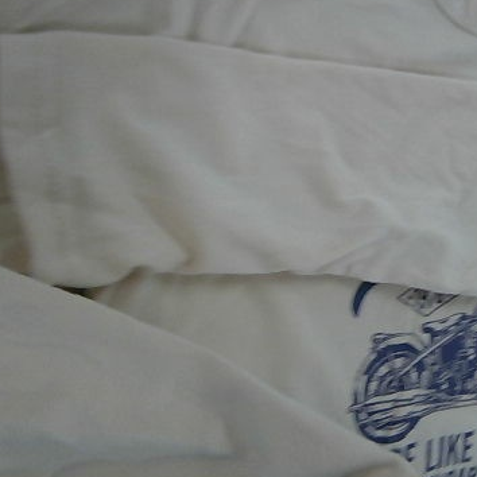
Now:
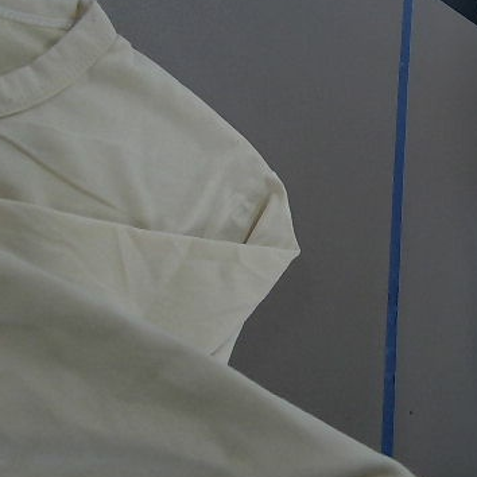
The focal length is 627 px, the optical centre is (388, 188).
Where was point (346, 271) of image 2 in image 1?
out of view
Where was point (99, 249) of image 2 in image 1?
out of view
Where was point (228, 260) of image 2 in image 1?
out of view
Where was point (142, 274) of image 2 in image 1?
out of view
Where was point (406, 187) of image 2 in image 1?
out of view
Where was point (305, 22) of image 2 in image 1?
out of view
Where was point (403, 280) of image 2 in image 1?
out of view
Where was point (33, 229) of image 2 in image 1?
out of view
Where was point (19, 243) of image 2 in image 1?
out of view
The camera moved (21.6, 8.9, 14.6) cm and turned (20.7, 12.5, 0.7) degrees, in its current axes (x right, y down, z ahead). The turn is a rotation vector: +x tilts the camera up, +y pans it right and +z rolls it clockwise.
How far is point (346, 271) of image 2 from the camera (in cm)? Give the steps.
In image 1: out of view, so can't triangulate
Depth ≈ 40.9 cm
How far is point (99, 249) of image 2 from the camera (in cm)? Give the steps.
In image 1: out of view, so can't triangulate
Depth ≈ 29.4 cm
